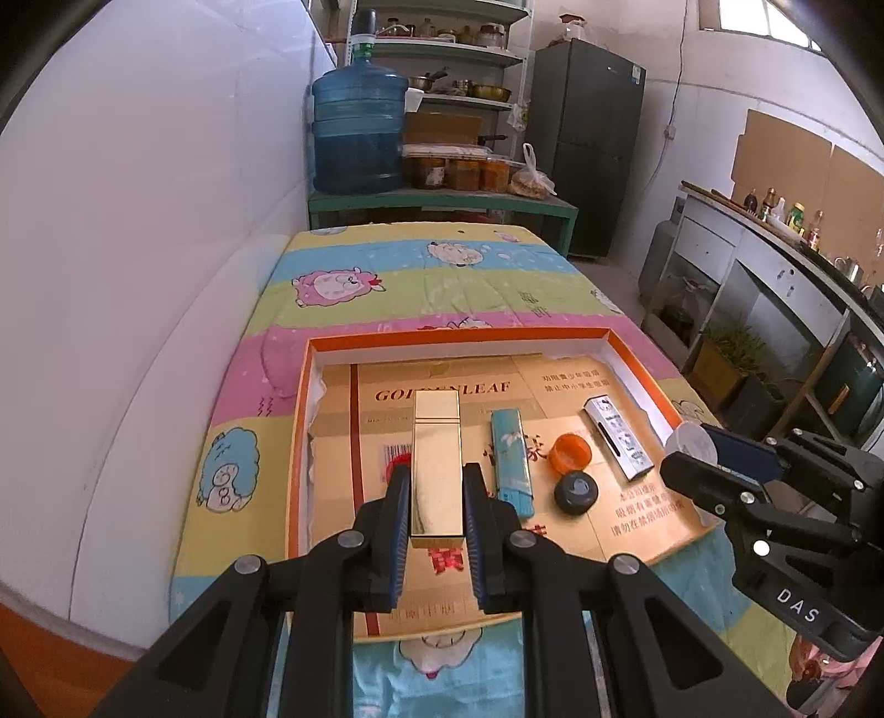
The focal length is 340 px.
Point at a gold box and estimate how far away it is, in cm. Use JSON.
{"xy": [437, 470], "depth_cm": 11.7}
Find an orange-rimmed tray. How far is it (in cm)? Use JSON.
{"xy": [631, 364], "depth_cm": 29.6}
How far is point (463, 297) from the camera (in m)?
0.406
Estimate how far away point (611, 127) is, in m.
1.378
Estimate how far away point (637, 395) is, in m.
0.288
